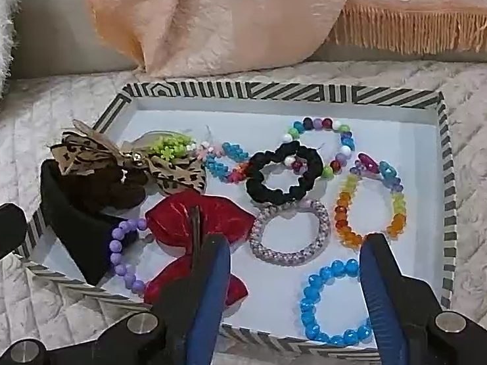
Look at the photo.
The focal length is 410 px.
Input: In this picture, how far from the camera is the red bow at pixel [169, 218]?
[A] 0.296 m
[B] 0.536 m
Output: [A] 0.296 m
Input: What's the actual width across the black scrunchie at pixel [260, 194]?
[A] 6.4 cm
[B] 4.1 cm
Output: [A] 6.4 cm
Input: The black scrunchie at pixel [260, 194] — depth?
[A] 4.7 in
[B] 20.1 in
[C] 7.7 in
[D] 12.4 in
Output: [D] 12.4 in
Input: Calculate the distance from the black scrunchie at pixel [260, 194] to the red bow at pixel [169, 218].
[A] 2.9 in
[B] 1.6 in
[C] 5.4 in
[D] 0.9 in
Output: [A] 2.9 in
